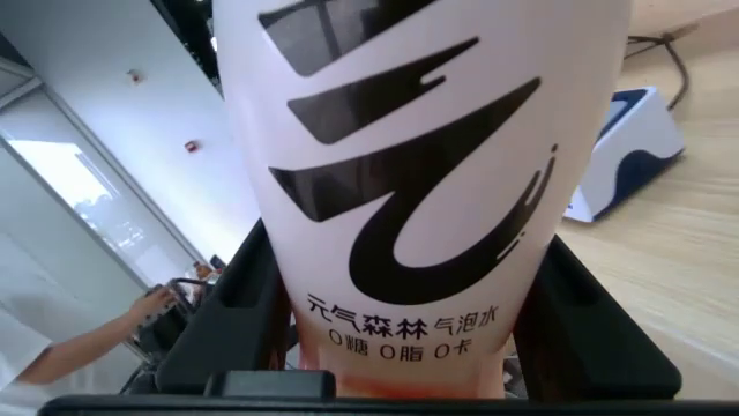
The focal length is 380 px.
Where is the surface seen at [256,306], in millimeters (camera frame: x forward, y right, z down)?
(80, -24, 21)

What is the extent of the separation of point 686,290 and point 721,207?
0.259 ft

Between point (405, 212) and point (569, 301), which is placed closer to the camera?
point (405, 212)

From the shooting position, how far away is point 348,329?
0.078 meters

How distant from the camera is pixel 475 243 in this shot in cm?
6.5

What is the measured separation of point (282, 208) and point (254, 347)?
2.7 centimetres

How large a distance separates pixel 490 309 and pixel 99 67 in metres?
3.299

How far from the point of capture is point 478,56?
0.049 meters

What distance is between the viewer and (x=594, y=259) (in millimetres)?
295

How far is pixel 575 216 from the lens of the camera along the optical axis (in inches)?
13.13

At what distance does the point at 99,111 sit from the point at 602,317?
3383 millimetres

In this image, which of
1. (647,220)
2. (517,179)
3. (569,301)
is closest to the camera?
(517,179)

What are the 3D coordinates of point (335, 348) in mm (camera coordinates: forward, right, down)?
(83, -7, 31)

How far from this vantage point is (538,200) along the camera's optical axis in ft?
0.211

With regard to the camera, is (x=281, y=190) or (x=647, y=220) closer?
(x=281, y=190)

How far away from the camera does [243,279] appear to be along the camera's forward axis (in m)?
0.089

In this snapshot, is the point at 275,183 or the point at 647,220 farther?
the point at 647,220

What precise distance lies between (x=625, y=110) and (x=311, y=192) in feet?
1.172

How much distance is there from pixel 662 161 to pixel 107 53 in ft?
10.436

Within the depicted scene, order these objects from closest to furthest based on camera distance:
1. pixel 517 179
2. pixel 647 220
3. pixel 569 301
pixel 517 179 → pixel 569 301 → pixel 647 220

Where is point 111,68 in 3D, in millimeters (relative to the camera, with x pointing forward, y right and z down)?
(2596, -1779, -962)

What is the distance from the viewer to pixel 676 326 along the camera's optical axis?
8.65 inches

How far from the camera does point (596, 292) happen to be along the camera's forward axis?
3.21 inches
